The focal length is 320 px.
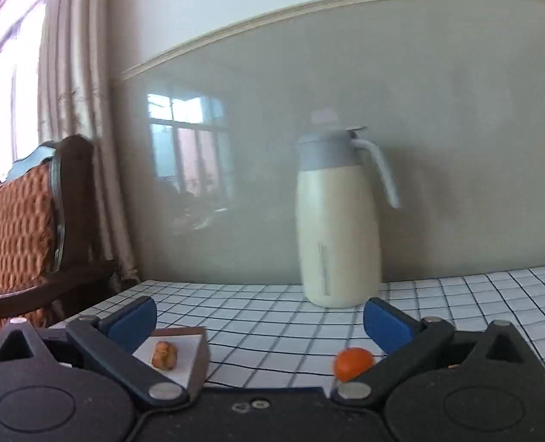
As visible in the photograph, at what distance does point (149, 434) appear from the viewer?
4.3 centimetres

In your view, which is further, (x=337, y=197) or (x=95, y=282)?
(x=95, y=282)

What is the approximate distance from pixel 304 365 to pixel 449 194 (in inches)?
15.56

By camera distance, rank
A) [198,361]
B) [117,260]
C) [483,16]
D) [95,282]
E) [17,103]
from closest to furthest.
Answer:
[198,361] → [483,16] → [95,282] → [117,260] → [17,103]

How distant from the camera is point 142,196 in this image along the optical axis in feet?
2.515

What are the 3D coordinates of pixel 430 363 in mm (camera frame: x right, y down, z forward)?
(41, 37, 70)

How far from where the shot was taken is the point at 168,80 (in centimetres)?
69.3

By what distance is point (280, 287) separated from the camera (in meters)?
0.614

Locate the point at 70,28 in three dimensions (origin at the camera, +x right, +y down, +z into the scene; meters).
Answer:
(-0.613, -0.595, 0.705)

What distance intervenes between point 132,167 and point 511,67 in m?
0.895

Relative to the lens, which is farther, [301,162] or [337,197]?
[301,162]

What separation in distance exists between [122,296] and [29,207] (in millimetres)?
377

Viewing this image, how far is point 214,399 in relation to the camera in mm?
54

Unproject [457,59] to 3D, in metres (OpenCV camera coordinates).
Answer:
(0.346, -0.300, 0.469)

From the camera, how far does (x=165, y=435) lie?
43 millimetres

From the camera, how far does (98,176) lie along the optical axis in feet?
2.437

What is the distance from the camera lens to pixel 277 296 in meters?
0.563

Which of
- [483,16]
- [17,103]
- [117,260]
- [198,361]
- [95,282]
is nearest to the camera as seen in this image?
[198,361]

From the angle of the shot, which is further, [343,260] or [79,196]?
[79,196]

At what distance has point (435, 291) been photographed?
1.545 feet

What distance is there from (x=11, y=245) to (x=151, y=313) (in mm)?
928

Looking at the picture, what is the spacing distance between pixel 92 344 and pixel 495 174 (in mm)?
622

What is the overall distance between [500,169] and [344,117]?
0.312 meters
